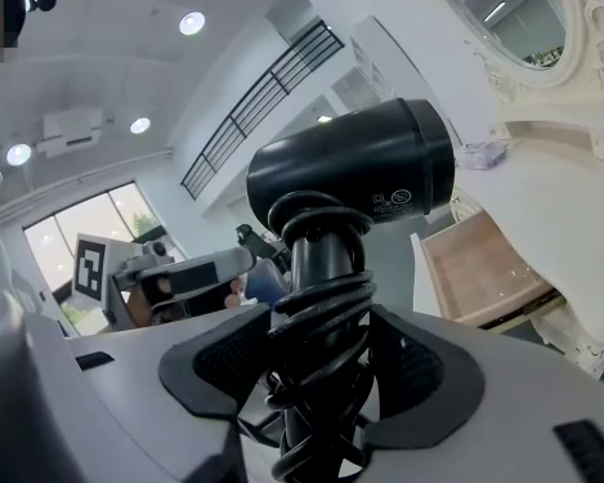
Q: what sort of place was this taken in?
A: it's a bright indoor room with white walls, a high ceiling with round lights, and an upper level with a dark railing.
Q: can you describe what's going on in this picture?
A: a gripper is holding a black hair dryer with its cord coiled around the handle. to the right there's an ornate white vanity with a mirror and an open drawer, and on the left a hand is holding another gripper-like device. behind them is a bright room with big windows and a railing on an upper level.
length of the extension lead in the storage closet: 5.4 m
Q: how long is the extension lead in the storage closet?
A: the extension lead is 5.4 m long.
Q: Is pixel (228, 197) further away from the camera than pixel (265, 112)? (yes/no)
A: Yes.
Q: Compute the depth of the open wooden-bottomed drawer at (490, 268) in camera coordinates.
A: Around 0.37 m.
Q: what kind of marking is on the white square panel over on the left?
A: it has a blocky black and white square pattern, like a fiducial tag.
